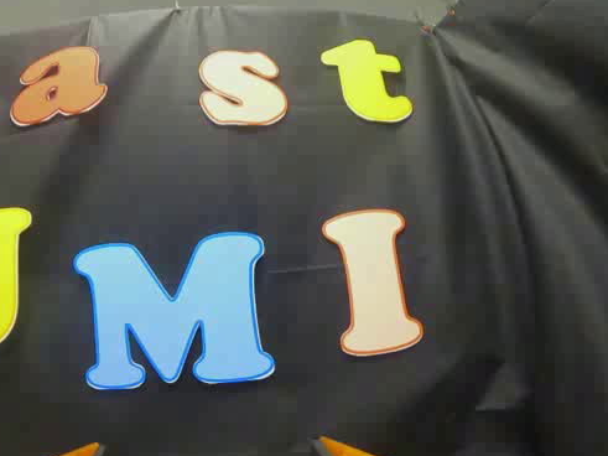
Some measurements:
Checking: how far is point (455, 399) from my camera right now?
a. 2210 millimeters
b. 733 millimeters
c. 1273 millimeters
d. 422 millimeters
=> b
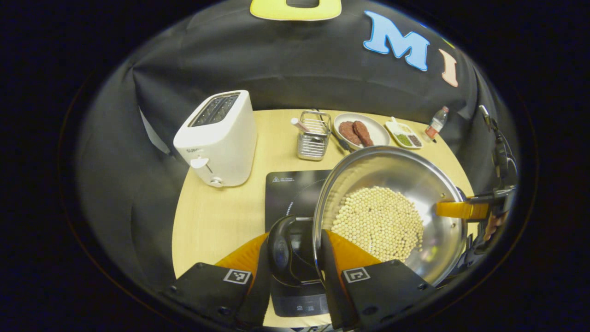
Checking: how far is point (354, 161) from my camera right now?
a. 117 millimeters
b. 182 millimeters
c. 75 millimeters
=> b
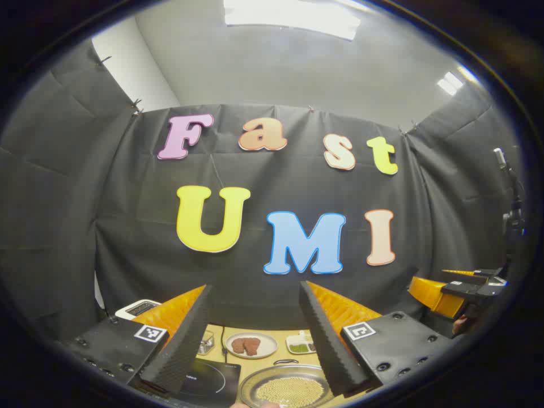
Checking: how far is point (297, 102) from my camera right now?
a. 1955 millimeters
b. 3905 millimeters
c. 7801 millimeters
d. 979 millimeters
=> a
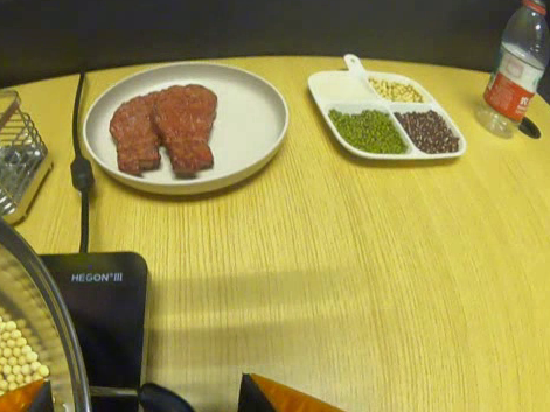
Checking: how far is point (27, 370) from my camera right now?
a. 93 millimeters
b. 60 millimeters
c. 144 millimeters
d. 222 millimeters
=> c
